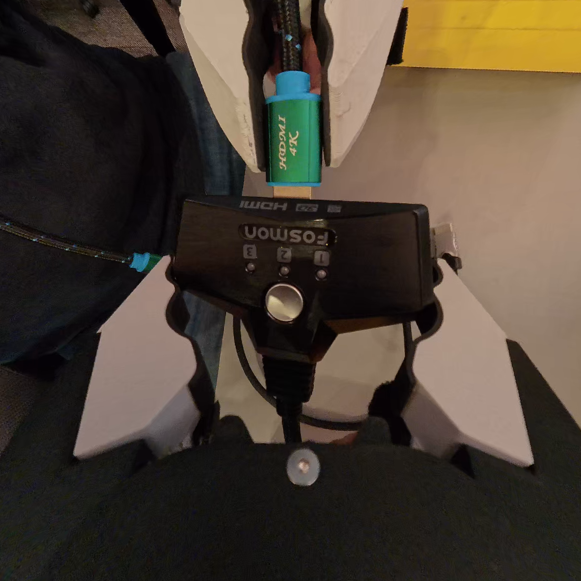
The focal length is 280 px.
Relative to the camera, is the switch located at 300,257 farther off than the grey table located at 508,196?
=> No.
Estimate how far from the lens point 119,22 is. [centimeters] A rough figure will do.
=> Point 119,22 sits 116 cm from the camera.
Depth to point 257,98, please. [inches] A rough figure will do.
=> From the lens, point 257,98 is about 3 in away.
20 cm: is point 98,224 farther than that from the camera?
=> Yes.
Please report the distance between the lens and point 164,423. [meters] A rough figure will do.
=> Looking through the camera, point 164,423 is about 0.06 m away.
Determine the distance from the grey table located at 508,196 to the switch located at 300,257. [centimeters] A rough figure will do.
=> The grey table located at 508,196 and the switch located at 300,257 sit about 28 cm from each other.
